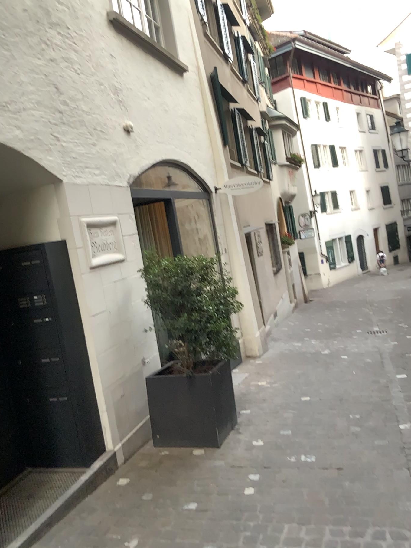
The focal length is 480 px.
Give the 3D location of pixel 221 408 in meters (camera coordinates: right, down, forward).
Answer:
(0.14, 1.16, 4.19)

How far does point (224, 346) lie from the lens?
161 inches

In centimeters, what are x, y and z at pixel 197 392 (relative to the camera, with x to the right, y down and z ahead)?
(-7, 99, 407)

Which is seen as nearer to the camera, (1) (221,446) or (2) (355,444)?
(2) (355,444)

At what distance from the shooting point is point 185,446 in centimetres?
403

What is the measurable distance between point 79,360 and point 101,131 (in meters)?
2.03

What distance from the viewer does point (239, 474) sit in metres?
3.43

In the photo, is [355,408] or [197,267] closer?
[197,267]

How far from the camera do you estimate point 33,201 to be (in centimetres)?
369

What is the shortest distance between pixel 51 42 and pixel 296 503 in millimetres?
3674

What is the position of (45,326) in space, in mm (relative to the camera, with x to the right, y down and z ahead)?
(-1181, 386, 3563)

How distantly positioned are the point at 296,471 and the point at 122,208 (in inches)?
106

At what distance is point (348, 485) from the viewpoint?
3076 millimetres

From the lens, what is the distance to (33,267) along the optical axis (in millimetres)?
3548

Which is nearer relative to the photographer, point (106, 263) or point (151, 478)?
point (151, 478)

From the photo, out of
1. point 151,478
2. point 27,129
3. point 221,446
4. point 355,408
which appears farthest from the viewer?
point 355,408

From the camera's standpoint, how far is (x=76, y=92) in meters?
3.94

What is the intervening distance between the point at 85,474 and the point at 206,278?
176 cm

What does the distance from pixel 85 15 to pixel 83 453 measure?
370 cm

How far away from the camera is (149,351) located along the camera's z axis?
4695 mm

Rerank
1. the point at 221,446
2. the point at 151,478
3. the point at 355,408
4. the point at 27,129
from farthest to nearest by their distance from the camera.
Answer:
the point at 355,408 → the point at 221,446 → the point at 151,478 → the point at 27,129

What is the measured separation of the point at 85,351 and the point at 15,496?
1.08 meters

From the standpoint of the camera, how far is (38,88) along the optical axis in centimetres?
345
